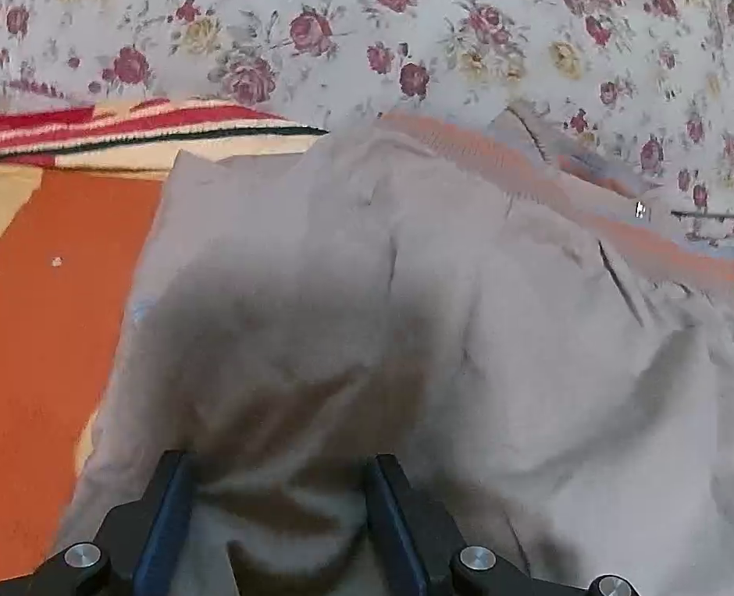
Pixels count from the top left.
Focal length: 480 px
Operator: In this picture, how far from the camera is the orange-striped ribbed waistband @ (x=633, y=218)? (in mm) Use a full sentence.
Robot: Along the camera's viewing axis, the orange-striped ribbed waistband @ (x=633, y=218) is 278mm out.
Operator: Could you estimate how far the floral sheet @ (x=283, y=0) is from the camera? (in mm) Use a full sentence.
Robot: The estimated depth of the floral sheet @ (x=283, y=0) from the camera is 250mm.
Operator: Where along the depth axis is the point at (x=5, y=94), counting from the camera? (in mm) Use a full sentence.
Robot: The distance from the camera to the point at (x=5, y=94) is 236mm.
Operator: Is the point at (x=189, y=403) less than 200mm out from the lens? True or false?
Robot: true
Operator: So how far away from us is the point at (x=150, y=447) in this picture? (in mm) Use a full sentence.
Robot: The point at (x=150, y=447) has a depth from the camera of 107mm.
